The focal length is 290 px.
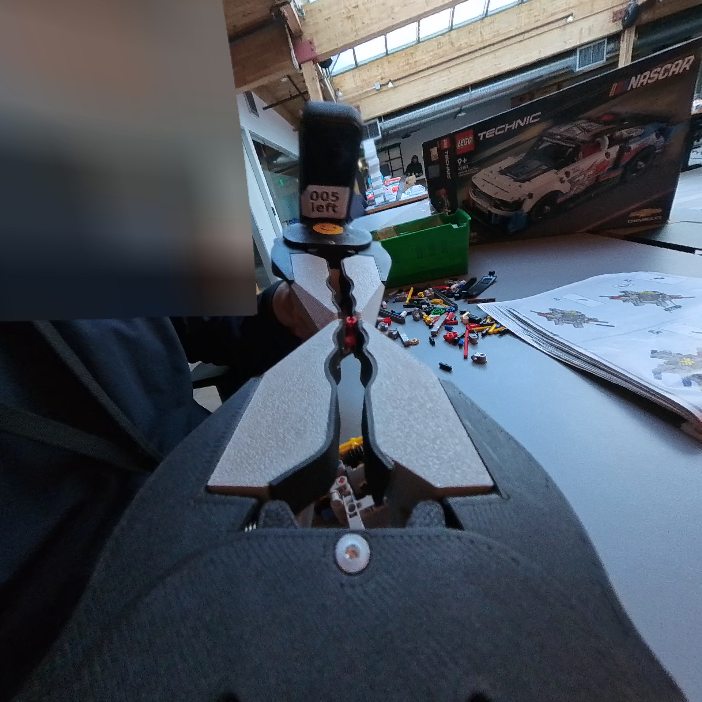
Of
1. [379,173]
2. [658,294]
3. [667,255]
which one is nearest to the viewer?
[658,294]

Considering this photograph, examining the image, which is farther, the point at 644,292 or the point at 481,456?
the point at 644,292

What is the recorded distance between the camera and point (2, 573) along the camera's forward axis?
170mm

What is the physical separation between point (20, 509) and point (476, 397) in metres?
0.339

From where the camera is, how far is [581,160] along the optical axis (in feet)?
1.885

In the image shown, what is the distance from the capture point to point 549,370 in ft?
0.918

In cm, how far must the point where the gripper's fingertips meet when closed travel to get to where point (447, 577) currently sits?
11.8

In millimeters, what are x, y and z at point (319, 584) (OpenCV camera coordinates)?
(-5, 37, 46)

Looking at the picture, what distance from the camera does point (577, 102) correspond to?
1.771 feet

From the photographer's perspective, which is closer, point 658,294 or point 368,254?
point 368,254

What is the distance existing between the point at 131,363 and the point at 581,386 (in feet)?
1.326

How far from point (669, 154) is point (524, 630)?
0.795 m

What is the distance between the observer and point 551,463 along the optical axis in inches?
7.83

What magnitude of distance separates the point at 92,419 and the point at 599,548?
344 millimetres

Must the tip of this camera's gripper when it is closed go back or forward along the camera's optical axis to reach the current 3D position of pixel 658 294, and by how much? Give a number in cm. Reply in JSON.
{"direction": "forward", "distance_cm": 18.0}

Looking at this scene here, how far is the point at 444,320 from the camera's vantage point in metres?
0.418

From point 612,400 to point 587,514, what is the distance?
0.110 m

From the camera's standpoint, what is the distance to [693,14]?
4.883 meters

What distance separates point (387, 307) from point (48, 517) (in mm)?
475

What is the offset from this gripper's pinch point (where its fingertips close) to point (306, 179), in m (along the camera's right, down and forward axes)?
(-0.034, -0.120, 0.077)

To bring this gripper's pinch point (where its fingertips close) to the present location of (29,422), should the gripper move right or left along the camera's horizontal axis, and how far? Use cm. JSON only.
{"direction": "left", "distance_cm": 20.9}

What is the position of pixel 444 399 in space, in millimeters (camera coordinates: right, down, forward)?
(28, 14, 88)

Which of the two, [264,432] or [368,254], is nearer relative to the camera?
[264,432]

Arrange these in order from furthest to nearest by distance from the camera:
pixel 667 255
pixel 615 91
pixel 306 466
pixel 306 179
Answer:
1. pixel 615 91
2. pixel 667 255
3. pixel 306 179
4. pixel 306 466

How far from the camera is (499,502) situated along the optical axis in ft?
0.202

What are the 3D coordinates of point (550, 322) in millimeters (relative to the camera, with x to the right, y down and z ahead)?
(229, -33, 339)

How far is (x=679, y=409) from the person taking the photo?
0.632ft
